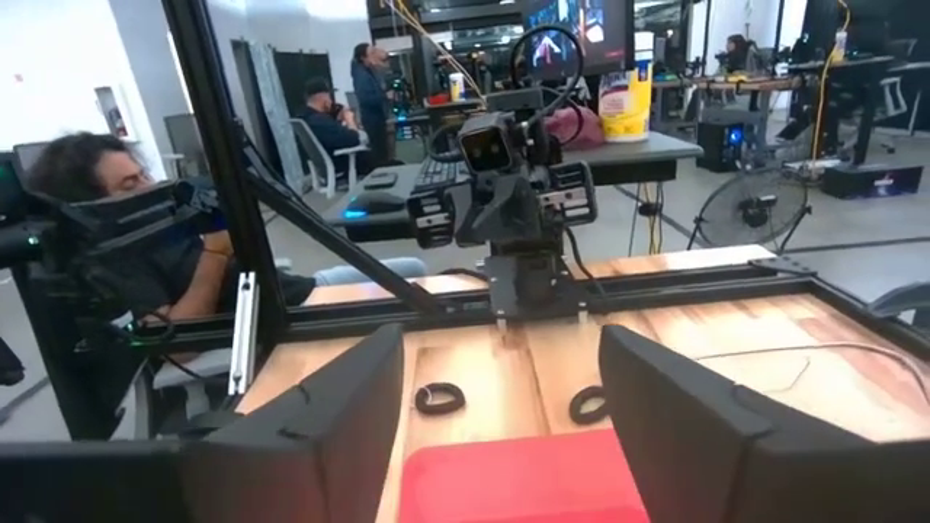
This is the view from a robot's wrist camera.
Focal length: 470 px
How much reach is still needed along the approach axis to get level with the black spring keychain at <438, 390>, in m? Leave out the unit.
0.329
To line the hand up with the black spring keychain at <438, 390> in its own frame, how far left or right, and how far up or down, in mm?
left 35 and down 249
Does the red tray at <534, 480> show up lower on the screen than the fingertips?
Yep.
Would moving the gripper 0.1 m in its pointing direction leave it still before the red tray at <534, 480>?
Yep.
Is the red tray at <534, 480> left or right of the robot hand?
right
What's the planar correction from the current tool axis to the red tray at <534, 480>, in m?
right 0.043 and down 0.214
